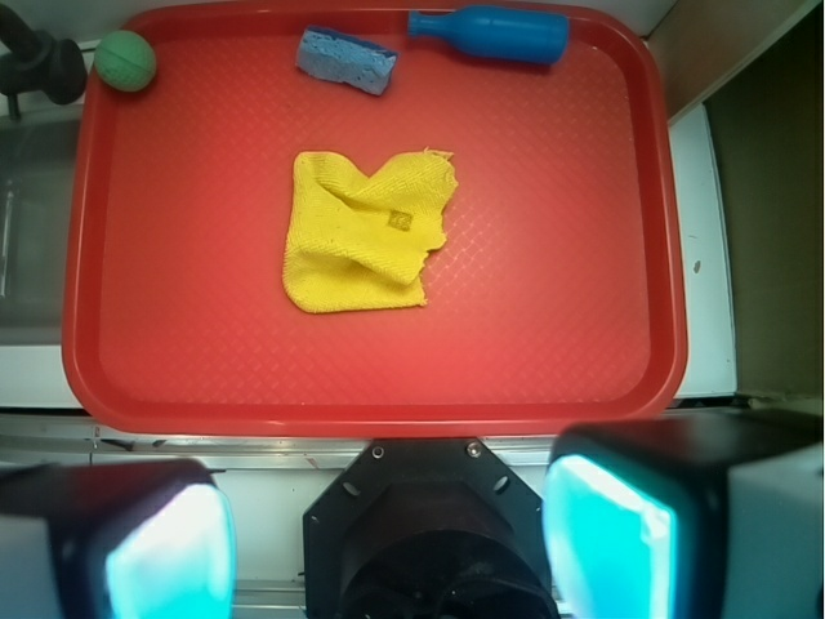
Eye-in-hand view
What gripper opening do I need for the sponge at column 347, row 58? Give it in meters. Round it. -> Close to 0.03 meters.
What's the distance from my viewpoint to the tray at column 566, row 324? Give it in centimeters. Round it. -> Close to 29 centimeters.
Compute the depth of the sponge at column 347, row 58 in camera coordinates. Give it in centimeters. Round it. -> It's 29 centimeters away.
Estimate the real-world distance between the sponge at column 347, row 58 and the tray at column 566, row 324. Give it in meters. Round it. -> It comes to 0.24 meters.
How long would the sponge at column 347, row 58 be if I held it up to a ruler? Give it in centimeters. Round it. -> I make the sponge at column 347, row 58 about 7 centimeters.
